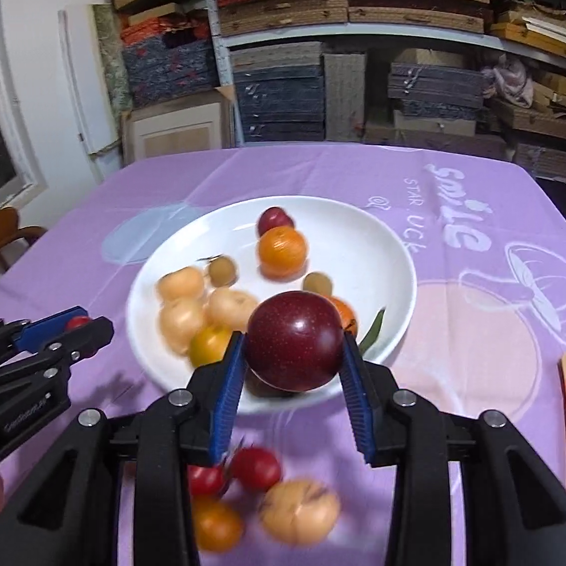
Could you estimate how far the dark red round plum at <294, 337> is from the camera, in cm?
10.8 cm
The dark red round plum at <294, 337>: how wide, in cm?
3.7 cm
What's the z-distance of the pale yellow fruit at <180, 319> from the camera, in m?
0.227 m
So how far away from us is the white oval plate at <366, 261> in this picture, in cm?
29.7 cm
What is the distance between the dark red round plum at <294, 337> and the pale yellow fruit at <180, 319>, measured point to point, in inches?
5.9 in
